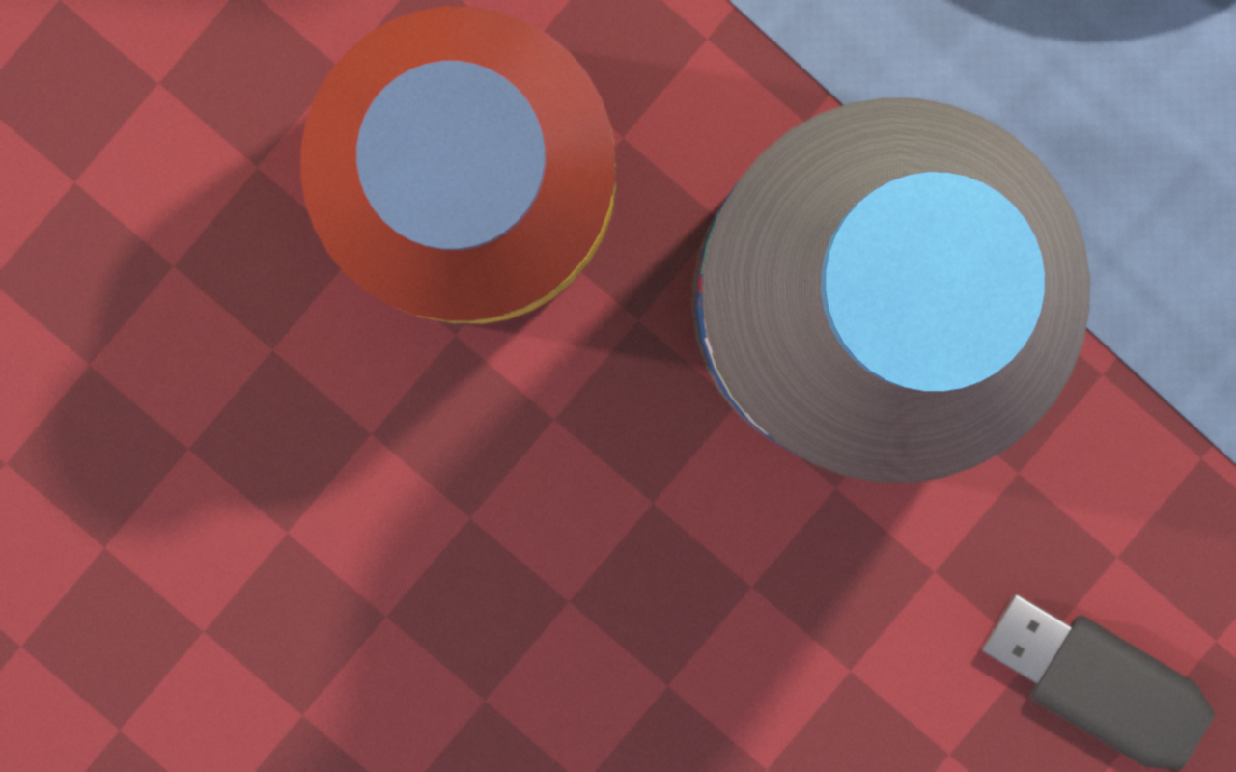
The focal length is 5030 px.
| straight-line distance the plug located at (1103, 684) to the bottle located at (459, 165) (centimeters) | 18.2 |
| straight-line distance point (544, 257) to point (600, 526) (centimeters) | 10.3 |
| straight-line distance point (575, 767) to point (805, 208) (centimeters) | 19.8 |
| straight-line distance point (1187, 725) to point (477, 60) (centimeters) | 19.4 |
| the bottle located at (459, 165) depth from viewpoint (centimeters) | 80.2 |
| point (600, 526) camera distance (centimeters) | 92.0 |
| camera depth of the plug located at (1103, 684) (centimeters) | 91.2 |
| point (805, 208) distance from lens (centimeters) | 75.1 |
